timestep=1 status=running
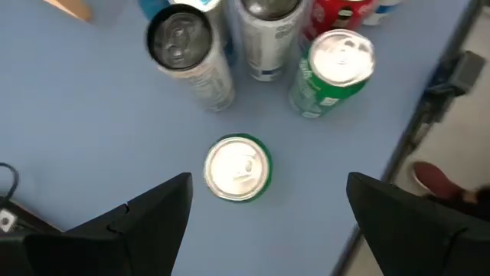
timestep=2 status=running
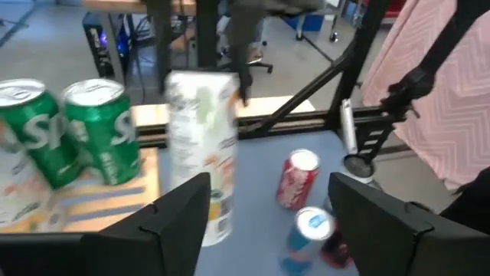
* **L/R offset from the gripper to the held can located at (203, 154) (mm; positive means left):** 46
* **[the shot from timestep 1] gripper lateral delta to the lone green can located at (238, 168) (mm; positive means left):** 18
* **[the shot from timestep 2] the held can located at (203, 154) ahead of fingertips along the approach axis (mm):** 87
